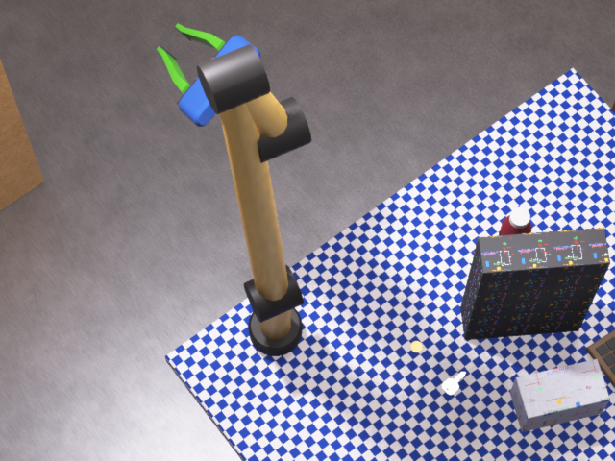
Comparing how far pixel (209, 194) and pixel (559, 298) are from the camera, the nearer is pixel (559, 298).
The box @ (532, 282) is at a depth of 237 cm.
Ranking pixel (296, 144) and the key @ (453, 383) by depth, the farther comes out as the key @ (453, 383).
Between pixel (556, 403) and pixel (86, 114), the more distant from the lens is pixel (86, 114).
